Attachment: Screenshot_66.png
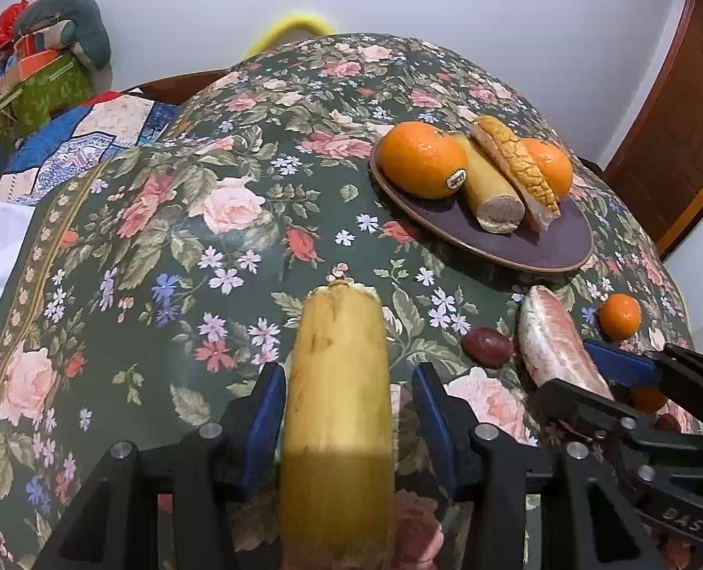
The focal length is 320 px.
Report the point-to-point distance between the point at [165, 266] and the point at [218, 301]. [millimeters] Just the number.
36
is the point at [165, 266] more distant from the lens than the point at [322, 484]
Yes
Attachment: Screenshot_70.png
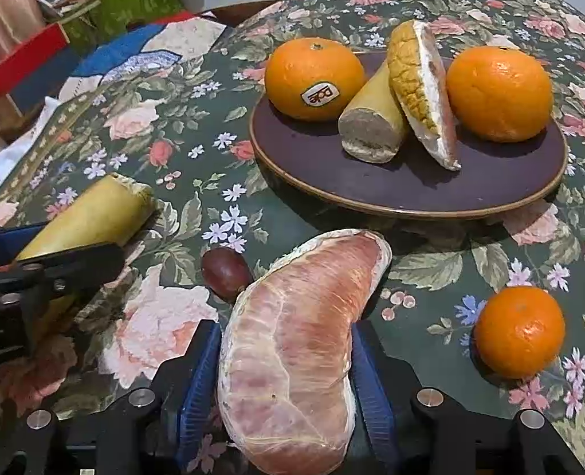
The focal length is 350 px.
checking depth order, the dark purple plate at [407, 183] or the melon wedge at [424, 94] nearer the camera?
melon wedge
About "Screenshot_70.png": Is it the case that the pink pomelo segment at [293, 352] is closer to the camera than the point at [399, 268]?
Yes
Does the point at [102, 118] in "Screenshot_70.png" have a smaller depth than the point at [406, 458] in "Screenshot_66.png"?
No
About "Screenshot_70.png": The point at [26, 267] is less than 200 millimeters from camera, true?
Yes
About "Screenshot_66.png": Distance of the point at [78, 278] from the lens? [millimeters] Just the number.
159
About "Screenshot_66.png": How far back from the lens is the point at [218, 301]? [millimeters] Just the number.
132
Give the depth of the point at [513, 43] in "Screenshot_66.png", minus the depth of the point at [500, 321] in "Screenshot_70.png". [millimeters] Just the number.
960
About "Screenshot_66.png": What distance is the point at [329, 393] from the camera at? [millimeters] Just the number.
100
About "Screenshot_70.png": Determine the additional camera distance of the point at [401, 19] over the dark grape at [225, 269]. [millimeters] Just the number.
184
